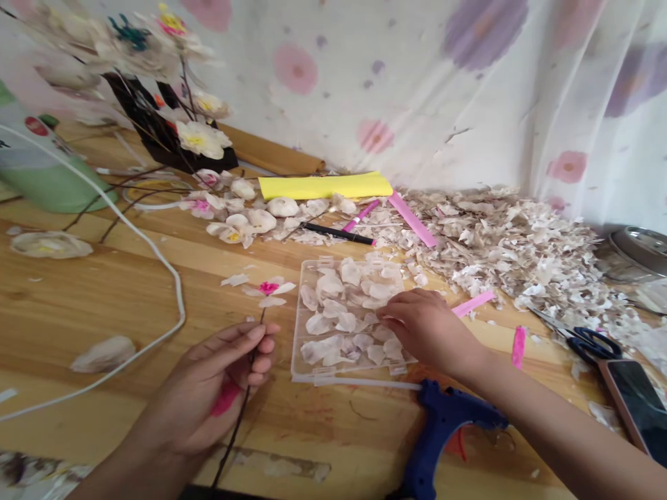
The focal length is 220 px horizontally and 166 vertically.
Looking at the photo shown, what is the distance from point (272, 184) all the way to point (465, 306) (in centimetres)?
43.4

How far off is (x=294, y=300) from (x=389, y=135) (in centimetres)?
42.5

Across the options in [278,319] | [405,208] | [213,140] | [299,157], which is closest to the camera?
[278,319]

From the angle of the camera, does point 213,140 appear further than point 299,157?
No

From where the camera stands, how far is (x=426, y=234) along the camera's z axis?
38.0 cm

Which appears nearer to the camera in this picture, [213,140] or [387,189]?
[213,140]

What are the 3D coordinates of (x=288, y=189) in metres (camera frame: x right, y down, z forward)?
(-0.077, -0.147, 0.427)

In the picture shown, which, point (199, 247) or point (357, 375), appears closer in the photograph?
point (357, 375)

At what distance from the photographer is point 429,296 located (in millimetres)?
249

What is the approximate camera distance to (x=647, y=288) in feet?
1.186

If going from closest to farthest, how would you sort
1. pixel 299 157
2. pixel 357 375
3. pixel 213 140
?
1. pixel 357 375
2. pixel 213 140
3. pixel 299 157

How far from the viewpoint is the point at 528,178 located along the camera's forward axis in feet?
1.211

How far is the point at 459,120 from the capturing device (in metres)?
0.342

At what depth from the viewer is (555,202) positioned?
37.6cm

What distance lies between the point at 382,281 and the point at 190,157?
16.44 inches

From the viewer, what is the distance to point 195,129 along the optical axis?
12.95 inches

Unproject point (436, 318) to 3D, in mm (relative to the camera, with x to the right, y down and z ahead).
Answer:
(106, 93, 206)

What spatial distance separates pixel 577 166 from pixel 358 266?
1.409 ft

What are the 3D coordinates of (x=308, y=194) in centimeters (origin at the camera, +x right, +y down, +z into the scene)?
(-4.2, -13.9, 43.1)

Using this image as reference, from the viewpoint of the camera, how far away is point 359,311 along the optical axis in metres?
0.293

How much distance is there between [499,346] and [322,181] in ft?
1.605

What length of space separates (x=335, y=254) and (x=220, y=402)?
0.249 m

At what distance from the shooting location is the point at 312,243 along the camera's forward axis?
37.3 centimetres
